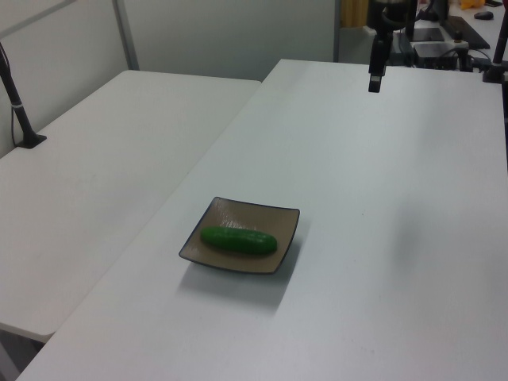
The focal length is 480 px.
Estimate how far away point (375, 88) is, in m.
0.943
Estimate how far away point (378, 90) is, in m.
0.951
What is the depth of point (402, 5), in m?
0.884
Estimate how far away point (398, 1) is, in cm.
87.6
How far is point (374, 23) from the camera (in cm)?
90.1
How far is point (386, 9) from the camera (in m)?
0.898
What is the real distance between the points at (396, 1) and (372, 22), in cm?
5.4
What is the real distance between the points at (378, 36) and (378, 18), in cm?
3.3
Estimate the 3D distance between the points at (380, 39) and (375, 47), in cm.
3.4
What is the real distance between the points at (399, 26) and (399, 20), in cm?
1.2
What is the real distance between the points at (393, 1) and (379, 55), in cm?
9.7
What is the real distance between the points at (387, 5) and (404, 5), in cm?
5.4
